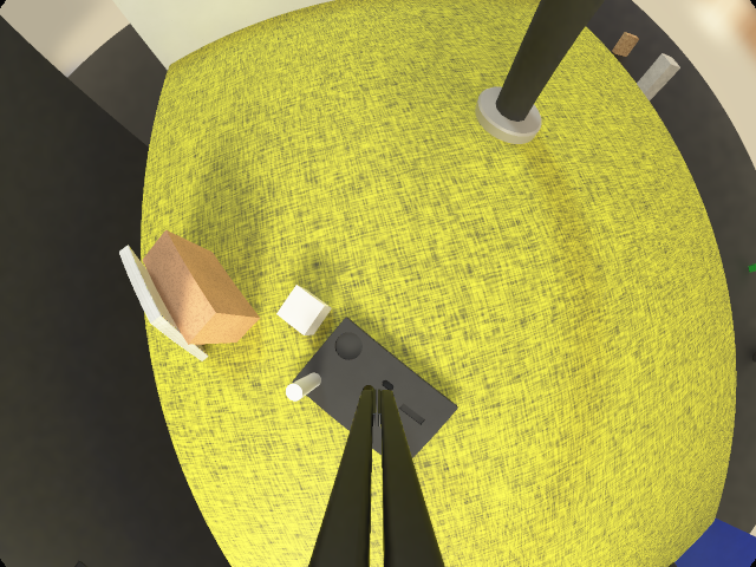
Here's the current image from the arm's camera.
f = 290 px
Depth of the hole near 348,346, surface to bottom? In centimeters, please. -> 0.5
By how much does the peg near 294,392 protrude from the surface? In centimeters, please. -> 6.1
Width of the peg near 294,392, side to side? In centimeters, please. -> 1.4
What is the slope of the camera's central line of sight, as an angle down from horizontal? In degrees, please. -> 81
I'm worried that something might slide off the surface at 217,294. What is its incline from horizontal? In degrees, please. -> 90
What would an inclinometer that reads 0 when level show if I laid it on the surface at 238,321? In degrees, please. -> 90
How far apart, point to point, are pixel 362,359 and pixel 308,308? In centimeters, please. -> 6.8
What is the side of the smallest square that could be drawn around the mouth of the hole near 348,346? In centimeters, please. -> 2.6
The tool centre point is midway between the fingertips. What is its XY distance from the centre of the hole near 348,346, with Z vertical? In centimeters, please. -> 3.8
